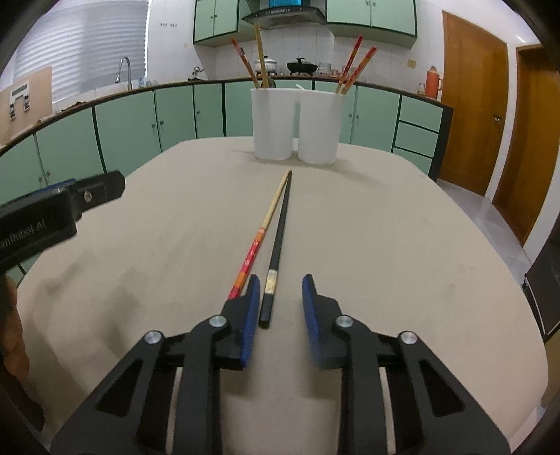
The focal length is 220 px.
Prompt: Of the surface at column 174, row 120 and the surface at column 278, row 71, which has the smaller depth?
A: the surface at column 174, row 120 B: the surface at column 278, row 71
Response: A

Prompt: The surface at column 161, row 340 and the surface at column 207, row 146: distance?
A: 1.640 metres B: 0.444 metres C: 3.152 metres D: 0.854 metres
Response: B

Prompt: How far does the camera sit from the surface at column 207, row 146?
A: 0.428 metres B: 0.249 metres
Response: A

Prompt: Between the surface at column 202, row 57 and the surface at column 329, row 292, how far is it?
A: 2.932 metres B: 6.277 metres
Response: A

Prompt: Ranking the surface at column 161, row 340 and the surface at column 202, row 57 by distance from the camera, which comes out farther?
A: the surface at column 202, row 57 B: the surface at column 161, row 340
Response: A

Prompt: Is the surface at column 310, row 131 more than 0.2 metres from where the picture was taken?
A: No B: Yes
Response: B

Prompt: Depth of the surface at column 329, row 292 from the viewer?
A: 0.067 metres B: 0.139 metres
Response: B

